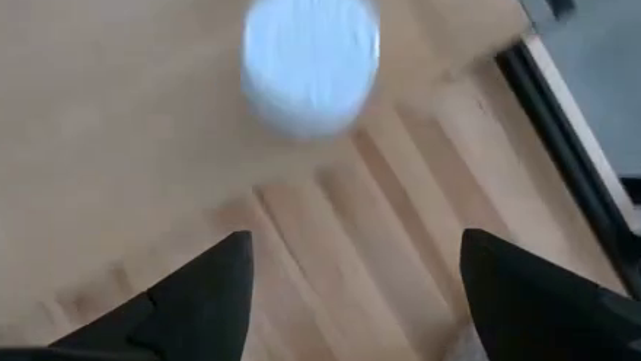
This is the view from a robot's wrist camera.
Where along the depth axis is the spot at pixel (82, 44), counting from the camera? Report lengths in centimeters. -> 22.9 cm
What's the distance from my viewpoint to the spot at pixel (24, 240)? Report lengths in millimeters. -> 228 mm
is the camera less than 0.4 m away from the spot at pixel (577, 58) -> no
